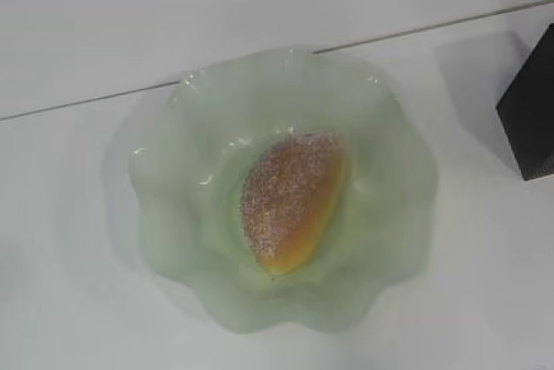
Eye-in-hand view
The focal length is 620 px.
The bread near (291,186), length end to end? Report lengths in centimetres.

approximately 10.3cm

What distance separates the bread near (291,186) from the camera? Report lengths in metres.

approximately 0.427m

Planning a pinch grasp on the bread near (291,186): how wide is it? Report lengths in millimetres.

approximately 66mm

